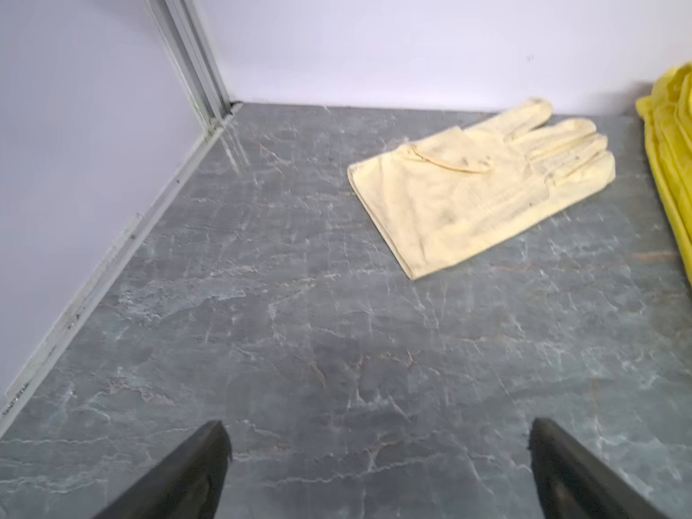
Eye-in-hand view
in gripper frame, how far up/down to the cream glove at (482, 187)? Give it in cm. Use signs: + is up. 2.4
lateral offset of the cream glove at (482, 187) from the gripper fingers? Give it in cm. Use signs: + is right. 10.2
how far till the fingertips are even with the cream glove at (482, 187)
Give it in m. 0.212
